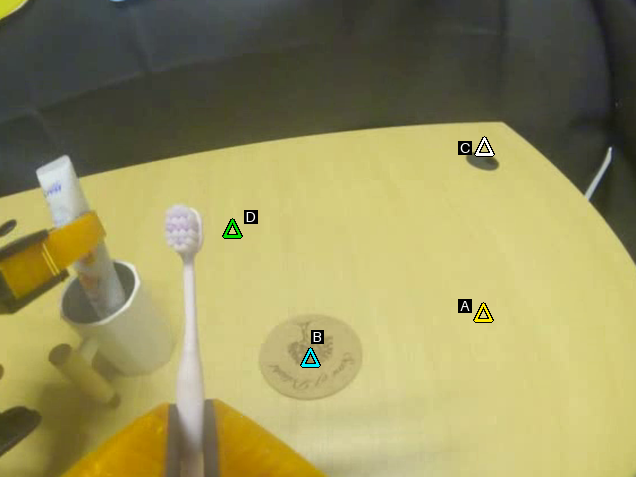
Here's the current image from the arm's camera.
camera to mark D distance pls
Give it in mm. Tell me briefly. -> Around 439 millimeters.
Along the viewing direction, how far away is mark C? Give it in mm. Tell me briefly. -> 603 millimeters from the camera.
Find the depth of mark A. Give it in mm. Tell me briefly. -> Somewhere near 328 millimeters.
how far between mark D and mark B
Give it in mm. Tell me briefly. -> roughly 219 millimeters
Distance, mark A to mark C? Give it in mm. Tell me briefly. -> Estimated: 407 millimeters.
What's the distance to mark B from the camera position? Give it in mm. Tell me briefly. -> Its depth is about 290 millimeters.
